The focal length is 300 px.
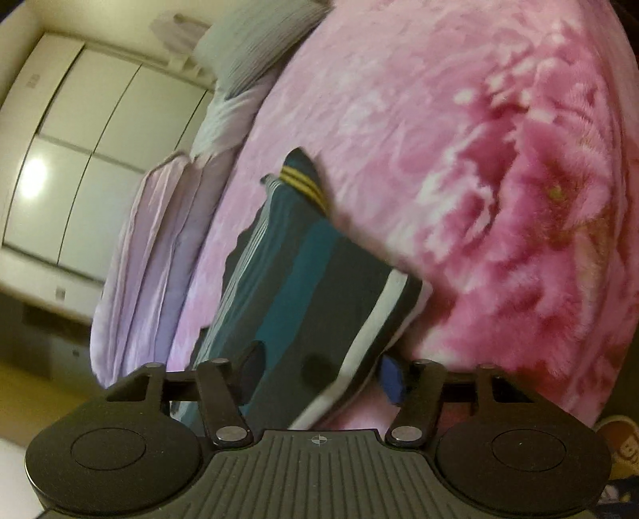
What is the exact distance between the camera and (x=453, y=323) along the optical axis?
0.440 feet

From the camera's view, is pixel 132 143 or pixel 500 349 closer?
pixel 500 349

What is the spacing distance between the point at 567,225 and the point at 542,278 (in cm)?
2.6

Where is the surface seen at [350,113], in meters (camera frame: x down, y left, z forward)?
(-0.167, -0.028, 0.271)

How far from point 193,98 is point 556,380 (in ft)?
8.37

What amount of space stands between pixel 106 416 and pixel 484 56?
10.44 inches

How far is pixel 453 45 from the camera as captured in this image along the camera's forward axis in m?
0.17

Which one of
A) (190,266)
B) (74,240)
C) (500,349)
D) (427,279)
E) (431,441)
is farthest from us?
(74,240)

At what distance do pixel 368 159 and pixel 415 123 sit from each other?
5.1cm

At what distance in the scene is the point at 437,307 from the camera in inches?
5.73

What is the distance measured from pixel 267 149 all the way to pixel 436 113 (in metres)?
0.40

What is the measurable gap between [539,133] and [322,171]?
215mm

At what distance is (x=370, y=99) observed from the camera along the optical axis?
0.24 meters

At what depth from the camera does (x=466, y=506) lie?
0.04m

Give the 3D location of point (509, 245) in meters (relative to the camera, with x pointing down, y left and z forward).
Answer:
(-0.014, -0.085, 0.116)

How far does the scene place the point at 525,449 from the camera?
0.146ft

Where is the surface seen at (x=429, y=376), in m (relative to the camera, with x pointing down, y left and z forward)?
(0.031, -0.033, 0.084)

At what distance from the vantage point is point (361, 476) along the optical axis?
0.150ft

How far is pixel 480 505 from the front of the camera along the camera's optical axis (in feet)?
0.11

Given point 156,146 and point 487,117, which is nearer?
point 487,117

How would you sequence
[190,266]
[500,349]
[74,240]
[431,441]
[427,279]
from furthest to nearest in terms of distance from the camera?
[74,240] > [190,266] > [427,279] > [500,349] > [431,441]

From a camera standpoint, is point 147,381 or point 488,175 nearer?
point 147,381

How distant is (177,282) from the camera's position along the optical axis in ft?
2.61
